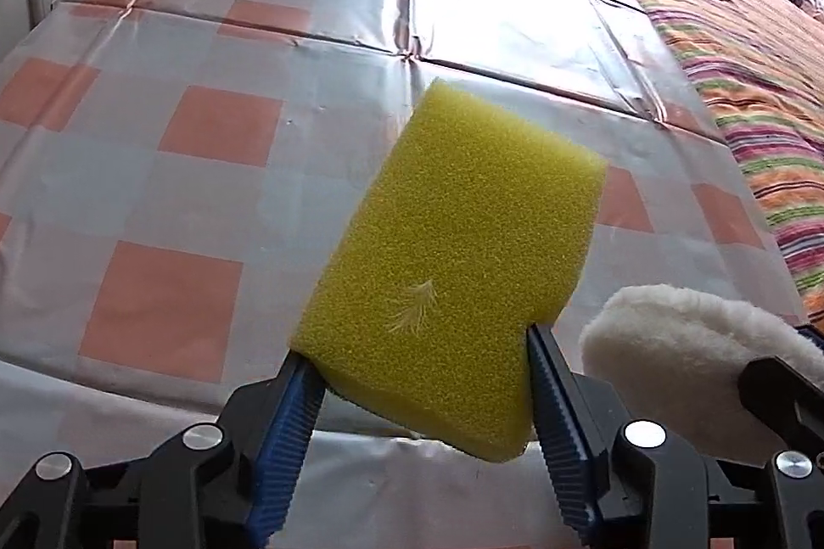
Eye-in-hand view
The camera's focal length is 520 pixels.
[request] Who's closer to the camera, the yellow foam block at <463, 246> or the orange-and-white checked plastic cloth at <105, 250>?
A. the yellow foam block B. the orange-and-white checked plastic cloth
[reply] A. the yellow foam block
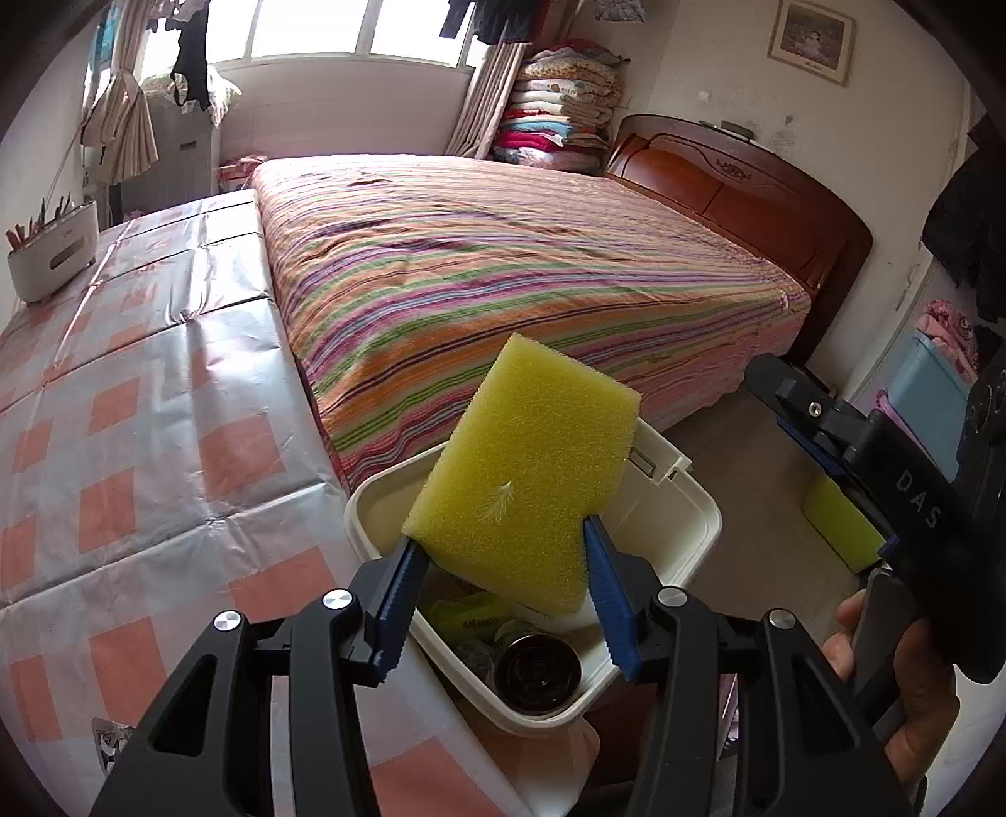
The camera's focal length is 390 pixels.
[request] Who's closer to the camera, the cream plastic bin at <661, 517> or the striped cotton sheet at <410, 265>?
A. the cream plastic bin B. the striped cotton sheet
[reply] A. the cream plastic bin
